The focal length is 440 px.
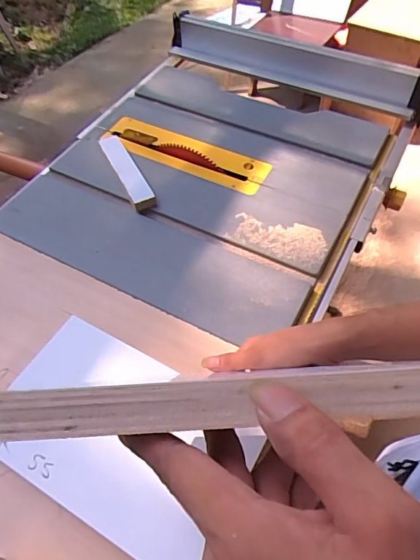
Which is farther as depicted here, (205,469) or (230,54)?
(230,54)

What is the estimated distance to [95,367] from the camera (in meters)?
0.577

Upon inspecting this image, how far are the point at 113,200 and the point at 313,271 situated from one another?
1.243 ft

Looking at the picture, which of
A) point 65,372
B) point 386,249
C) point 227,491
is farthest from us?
point 386,249

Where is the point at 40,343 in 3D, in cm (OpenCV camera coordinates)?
(-24.3, 9.0, 62.5)

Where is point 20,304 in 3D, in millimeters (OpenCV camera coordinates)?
(-289, 37, 668)

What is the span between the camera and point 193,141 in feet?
2.795

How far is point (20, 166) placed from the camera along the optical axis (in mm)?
1190

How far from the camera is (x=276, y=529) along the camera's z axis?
0.477 feet

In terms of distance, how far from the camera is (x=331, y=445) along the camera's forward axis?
0.149m

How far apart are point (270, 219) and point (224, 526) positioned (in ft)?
2.133

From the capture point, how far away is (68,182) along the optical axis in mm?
818

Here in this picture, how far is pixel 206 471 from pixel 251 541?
3.1cm

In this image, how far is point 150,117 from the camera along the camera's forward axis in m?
0.945

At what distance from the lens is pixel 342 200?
779mm

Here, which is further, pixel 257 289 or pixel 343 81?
pixel 343 81

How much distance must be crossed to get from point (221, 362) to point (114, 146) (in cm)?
54.4

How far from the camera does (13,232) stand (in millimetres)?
745

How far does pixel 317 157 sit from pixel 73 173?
476mm

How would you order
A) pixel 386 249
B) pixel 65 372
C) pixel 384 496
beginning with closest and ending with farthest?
pixel 384 496, pixel 65 372, pixel 386 249

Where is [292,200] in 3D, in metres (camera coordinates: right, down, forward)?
(0.149, -0.145, 0.793)

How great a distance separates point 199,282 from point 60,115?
1927 millimetres

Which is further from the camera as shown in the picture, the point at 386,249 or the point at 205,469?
the point at 386,249
